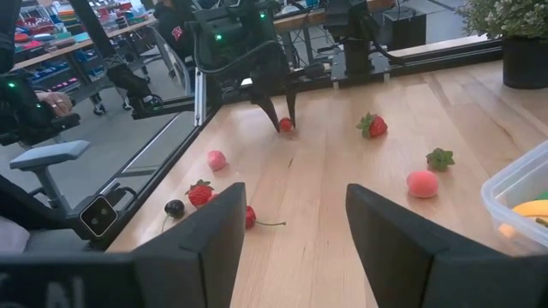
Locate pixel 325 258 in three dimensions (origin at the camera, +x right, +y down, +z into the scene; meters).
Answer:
(0.053, 0.104, 0.274)

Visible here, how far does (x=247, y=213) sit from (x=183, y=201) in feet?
0.447

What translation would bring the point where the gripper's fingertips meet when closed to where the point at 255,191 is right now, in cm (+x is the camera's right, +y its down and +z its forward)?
(-3.5, 3.5, 28.6)

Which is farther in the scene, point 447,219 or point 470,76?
point 470,76

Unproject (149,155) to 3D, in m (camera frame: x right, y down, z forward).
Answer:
(-1.332, 0.014, 2.982)

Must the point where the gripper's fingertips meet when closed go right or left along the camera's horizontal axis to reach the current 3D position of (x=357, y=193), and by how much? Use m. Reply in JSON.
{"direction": "right", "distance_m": 0.019}

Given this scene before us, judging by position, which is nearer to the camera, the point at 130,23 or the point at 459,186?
the point at 459,186

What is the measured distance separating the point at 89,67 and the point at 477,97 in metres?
5.599

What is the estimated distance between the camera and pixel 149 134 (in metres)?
3.479

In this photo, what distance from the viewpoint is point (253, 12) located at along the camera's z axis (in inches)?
16.68

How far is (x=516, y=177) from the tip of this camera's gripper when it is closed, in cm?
24.3

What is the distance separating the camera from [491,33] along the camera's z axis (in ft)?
1.284

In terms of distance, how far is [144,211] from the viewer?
0.422 metres

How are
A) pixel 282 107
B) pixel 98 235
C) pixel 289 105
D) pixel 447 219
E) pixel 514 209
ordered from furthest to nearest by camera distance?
1. pixel 282 107
2. pixel 289 105
3. pixel 98 235
4. pixel 447 219
5. pixel 514 209

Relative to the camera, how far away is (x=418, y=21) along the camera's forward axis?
233.0 cm

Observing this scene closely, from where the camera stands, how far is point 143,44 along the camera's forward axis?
484.1 centimetres

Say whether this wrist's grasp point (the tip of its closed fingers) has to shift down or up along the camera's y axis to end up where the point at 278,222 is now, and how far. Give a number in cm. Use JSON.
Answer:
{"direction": "down", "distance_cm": 6.4}

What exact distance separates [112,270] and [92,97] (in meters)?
5.965

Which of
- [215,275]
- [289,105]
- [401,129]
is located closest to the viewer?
[215,275]

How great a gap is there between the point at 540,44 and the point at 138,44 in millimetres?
5430

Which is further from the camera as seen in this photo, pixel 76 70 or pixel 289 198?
pixel 76 70

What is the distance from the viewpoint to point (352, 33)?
0.567 metres

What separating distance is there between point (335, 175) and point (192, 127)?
40.7 centimetres

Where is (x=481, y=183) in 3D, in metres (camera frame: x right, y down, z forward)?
(0.230, 0.033, 0.301)

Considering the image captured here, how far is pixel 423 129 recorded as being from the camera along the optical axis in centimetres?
41.3

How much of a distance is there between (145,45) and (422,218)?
223.07 inches

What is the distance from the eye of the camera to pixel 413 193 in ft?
1.006
